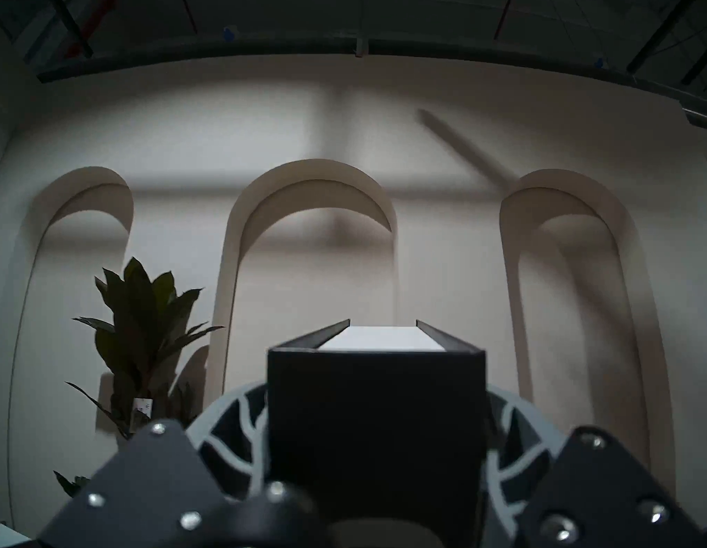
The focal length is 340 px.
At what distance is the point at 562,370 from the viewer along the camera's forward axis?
1.514m

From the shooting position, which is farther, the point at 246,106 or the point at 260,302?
the point at 246,106

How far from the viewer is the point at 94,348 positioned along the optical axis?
1573 millimetres

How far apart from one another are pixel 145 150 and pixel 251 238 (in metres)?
0.757

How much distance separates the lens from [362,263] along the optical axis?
1713mm

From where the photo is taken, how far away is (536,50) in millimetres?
1960

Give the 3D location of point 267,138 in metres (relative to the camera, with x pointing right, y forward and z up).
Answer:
(-0.453, 1.750, 0.705)

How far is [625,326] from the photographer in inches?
61.58

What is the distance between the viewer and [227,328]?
5.220 feet

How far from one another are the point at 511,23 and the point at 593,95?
2.130 metres

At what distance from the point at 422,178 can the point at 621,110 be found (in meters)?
1.484

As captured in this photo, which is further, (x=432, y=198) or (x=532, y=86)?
(x=532, y=86)

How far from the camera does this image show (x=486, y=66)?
6.309ft

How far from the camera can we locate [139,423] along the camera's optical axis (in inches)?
44.95

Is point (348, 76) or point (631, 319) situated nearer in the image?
point (631, 319)

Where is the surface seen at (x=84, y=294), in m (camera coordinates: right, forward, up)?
(-1.428, 1.676, -0.103)

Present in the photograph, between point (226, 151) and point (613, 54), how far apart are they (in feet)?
14.038

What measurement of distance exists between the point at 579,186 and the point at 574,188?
36 millimetres

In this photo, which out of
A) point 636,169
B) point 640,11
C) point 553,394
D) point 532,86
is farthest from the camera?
point 640,11

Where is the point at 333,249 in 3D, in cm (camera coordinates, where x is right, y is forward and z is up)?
(-10.7, 174.2, 12.4)

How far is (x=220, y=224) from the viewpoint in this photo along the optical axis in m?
1.584

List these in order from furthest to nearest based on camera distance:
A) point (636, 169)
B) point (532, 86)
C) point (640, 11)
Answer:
point (640, 11)
point (532, 86)
point (636, 169)

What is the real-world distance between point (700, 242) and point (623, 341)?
2.522 ft
